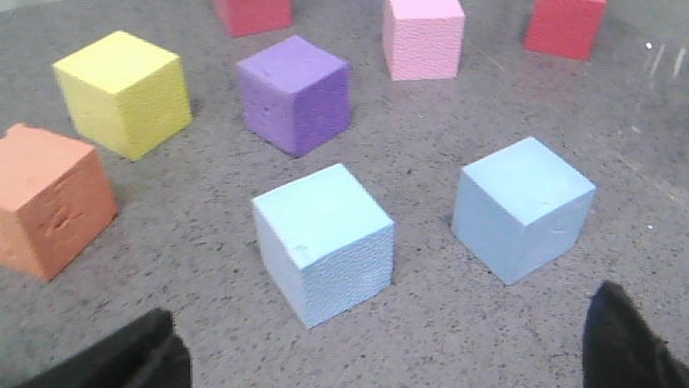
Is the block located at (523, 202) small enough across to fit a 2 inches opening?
Nope
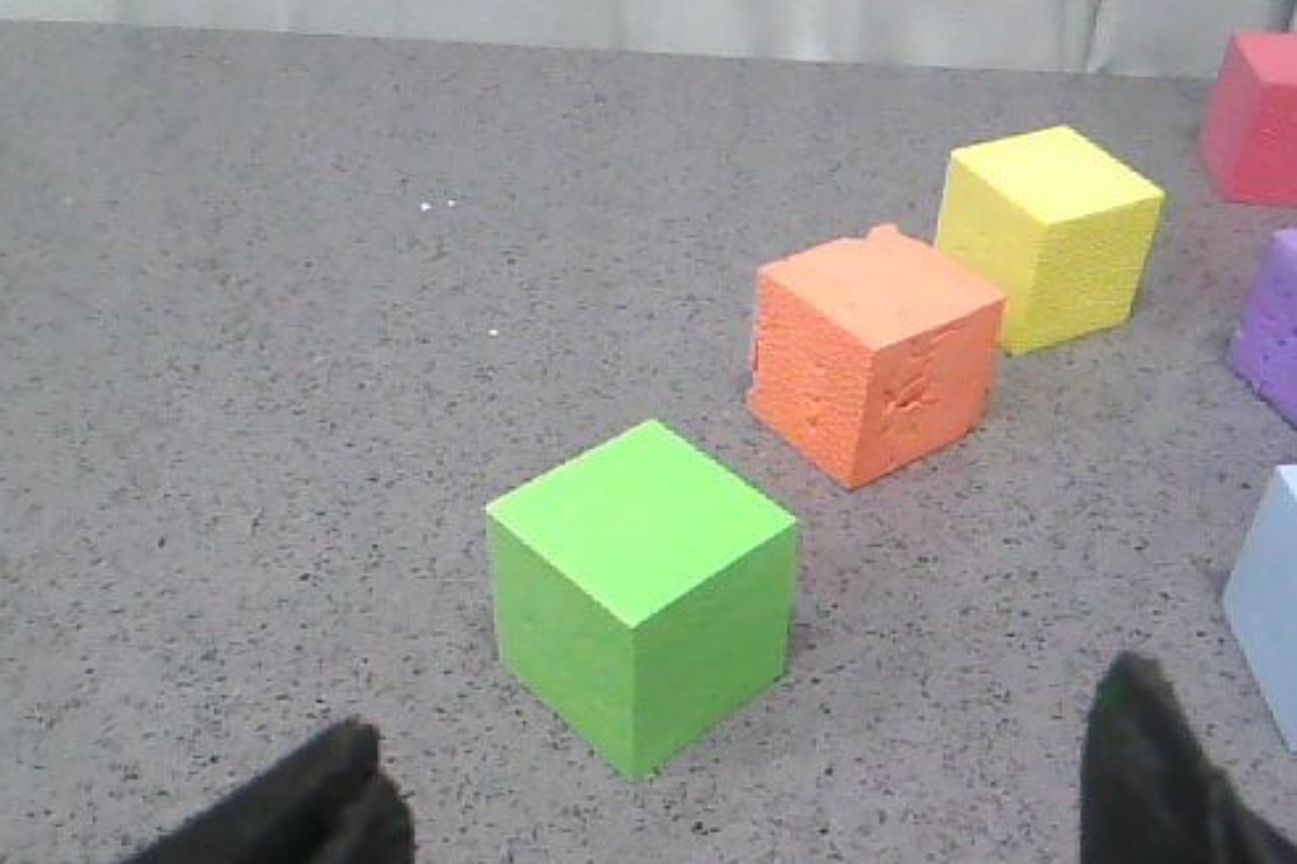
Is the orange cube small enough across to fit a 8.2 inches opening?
Yep
